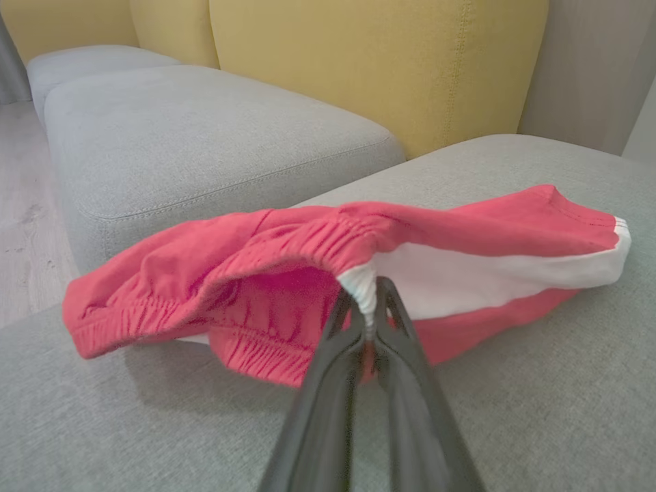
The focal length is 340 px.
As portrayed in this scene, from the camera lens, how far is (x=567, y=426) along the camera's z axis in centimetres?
13.9

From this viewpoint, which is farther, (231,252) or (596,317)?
(596,317)

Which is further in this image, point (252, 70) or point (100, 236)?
point (252, 70)

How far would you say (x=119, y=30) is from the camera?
2129 millimetres

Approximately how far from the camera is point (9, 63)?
8.277 ft

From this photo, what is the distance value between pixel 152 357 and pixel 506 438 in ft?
0.628

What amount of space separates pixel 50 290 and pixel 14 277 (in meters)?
0.147

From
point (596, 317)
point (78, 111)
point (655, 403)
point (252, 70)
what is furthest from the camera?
point (252, 70)

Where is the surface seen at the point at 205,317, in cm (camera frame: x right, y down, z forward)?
(-5.4, 3.2, 15.3)

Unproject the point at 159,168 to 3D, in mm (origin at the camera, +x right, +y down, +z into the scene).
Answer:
(-233, -108, 498)

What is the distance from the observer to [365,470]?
0.439 feet

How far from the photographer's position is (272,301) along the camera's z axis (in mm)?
149

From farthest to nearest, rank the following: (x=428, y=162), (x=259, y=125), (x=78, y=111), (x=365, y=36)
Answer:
(x=78, y=111) > (x=365, y=36) > (x=259, y=125) > (x=428, y=162)

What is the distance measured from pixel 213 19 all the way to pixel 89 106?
0.708 metres

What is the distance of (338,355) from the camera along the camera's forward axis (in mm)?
76

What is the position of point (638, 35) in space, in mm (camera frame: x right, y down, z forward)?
(591, -407, 564)

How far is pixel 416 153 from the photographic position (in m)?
0.702

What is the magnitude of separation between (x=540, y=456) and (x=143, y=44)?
2573mm

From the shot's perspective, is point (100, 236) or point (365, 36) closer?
point (100, 236)

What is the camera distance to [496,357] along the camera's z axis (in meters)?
0.170

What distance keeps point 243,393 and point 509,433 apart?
0.424ft

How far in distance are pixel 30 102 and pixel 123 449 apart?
338.9 cm

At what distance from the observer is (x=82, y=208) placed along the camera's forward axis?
473 millimetres
